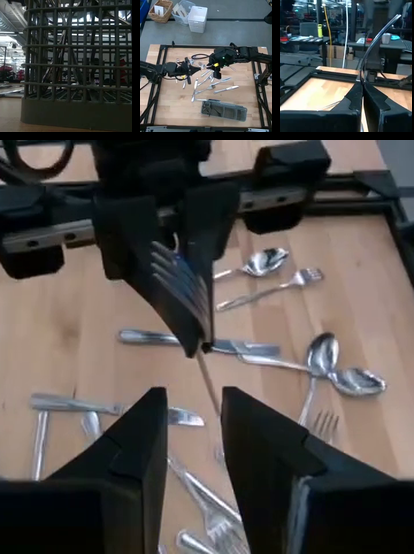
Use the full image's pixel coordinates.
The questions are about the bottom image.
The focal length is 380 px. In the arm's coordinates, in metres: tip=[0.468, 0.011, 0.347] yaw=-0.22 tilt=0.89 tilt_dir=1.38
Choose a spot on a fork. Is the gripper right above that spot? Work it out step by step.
Fork: at (175, 280)
Going straight down, the gripper lands at: (180, 523)
Error right in the image ≈ -0.003 m
Error up in the image ≈ 0.078 m
Image right, in the arm's axes = (cos(yaw), sin(yaw)) = (cos(-0.22), sin(-0.22)) = (0.976, -0.218)
Image up, in the arm's axes = (-sin(yaw), cos(yaw)) = (0.218, 0.976)
Move = error right × image right + error up × image up = -0.003 × (0.976, -0.218) + 0.078 × (0.218, 0.976) = (0.014, 0.077) m
Goal = tip + move = (0.468, 0.011) + (0.014, 0.077) = (0.482, 0.088) m
Distance to move = √(0.014² + 0.077²) = 0.078 m
Lined up (within 0.02 m)? 0.078 ≥ 0.02, so no
